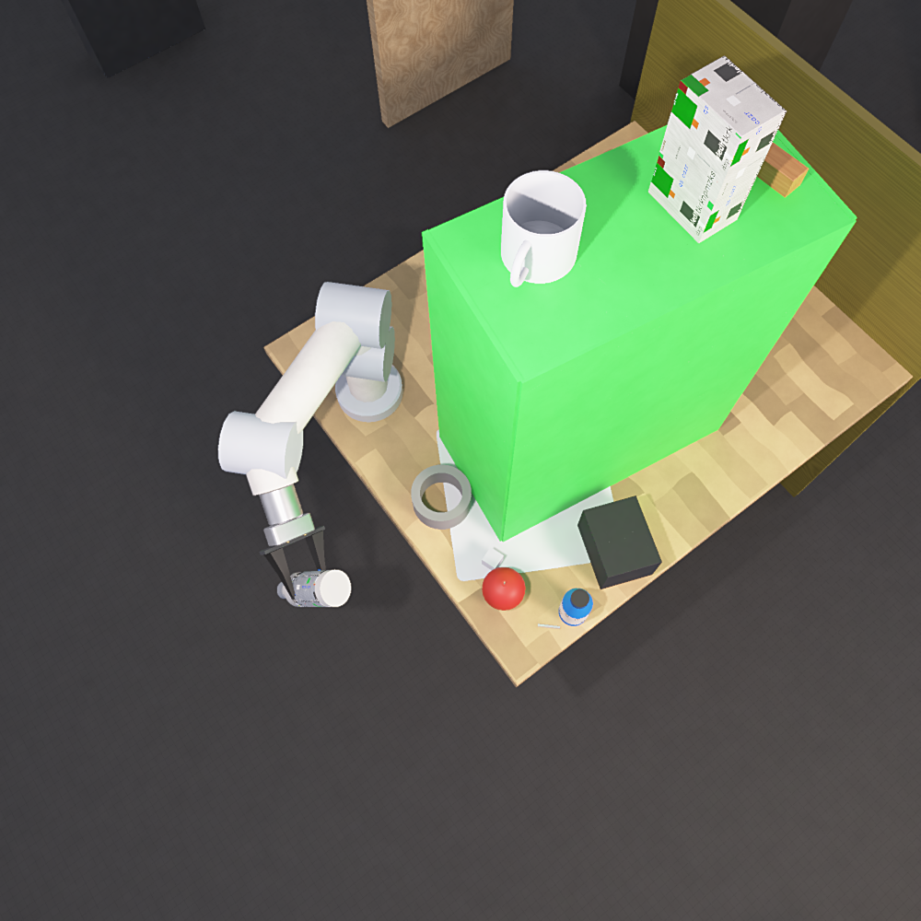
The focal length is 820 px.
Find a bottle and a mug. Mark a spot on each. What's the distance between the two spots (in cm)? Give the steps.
Bottle: at (318, 588), depth ~ 127.2 cm
Mug: at (542, 215), depth ~ 99.6 cm
Offset in the image plane ~ 58.9 cm
Depth offset = 127.2 - 99.6 = 27.6 cm
Distance = sqrt(offset in the image plane**2 + depth offset**2) = sqrt(58.9**2 + 27.6**2) = 65.0 cm
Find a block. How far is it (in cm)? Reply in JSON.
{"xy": [781, 170], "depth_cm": 99.8}
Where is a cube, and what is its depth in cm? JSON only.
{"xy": [492, 559], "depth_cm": 144.4}
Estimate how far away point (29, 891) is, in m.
1.869
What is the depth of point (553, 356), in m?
0.937
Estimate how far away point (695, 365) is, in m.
1.172
